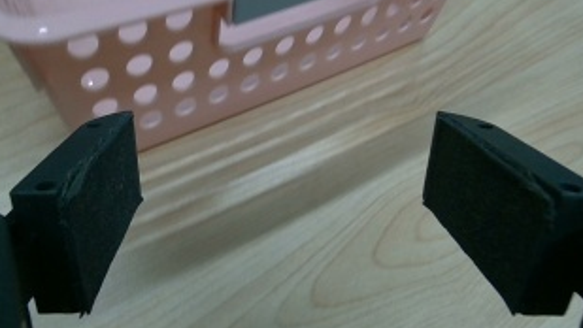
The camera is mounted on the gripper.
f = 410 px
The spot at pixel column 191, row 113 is 1.6 centimeters above the table.
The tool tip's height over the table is 5.9 centimeters.
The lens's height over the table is 15.4 centimeters.
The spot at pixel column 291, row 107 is 0.0 centimeters above the table.
